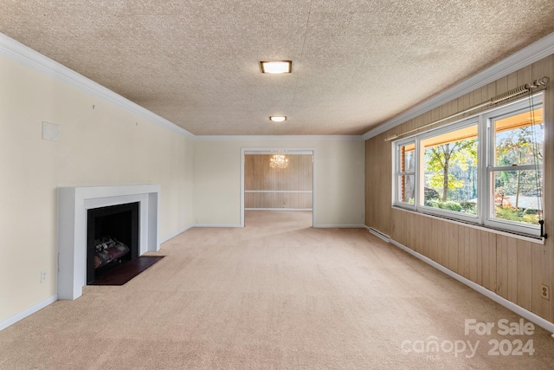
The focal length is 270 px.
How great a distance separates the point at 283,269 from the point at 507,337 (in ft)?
7.48

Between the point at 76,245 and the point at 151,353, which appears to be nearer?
the point at 151,353

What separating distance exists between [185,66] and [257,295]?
2.41 metres

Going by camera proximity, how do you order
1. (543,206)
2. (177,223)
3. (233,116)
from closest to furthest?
(543,206)
(233,116)
(177,223)

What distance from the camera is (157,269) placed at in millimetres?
3617

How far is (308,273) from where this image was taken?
11.5 feet

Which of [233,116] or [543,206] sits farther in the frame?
[233,116]

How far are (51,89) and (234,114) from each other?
250 cm

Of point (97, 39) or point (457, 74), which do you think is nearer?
point (97, 39)

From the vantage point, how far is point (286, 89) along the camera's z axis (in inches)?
133

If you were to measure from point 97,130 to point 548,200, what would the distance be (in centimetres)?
455

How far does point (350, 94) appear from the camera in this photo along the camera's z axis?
3518 millimetres

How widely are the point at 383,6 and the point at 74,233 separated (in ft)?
10.9

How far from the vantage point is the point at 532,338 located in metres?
2.07

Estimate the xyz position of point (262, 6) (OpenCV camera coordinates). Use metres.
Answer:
(-0.09, -1.14, 1.75)

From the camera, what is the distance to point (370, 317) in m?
2.36

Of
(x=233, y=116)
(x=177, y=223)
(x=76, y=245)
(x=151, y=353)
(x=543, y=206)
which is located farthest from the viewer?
(x=177, y=223)

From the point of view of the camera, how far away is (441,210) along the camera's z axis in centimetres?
377

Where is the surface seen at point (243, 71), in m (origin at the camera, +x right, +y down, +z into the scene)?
(-0.34, -1.16, 2.80)

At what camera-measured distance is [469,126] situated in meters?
3.21

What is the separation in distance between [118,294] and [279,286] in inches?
66.9

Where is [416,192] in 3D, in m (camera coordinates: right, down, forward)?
(2.27, 0.13, 4.43)

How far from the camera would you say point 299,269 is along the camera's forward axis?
3.67 m
